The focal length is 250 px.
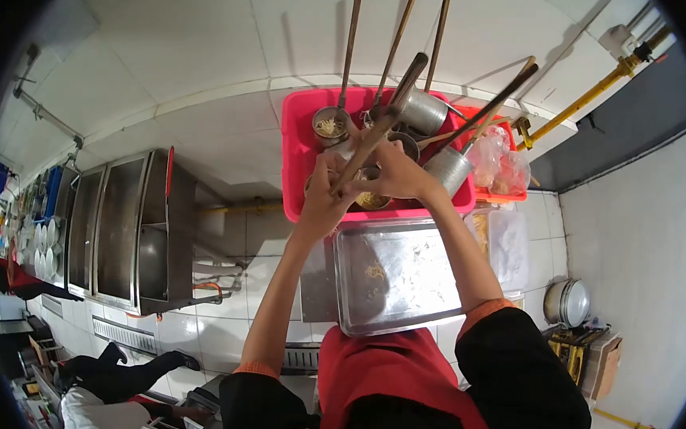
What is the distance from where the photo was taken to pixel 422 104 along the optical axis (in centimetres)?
52.3

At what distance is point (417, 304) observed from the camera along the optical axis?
2.051 feet

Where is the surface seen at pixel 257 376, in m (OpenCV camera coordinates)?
(-0.206, 0.375, 0.457)

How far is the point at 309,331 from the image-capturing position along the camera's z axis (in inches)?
55.34

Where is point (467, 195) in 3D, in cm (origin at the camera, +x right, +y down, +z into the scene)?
(31.4, -5.2, 56.4)

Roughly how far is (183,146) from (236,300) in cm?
105.5

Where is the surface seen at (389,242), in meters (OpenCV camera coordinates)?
(0.126, 0.076, 0.656)

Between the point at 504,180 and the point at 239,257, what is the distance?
1506mm

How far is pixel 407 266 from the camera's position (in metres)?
0.652

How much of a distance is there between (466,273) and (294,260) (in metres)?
0.273

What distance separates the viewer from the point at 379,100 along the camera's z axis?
0.594 meters

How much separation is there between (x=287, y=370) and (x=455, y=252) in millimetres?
1526

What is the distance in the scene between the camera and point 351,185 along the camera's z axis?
1.243ft

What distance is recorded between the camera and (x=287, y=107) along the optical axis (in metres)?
0.570

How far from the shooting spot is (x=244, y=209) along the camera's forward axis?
1.522 m

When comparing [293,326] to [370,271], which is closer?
[370,271]

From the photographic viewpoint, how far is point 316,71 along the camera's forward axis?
594 mm

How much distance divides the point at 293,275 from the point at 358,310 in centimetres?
31.6

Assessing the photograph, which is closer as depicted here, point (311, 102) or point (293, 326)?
point (311, 102)

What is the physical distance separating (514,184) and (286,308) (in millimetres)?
714
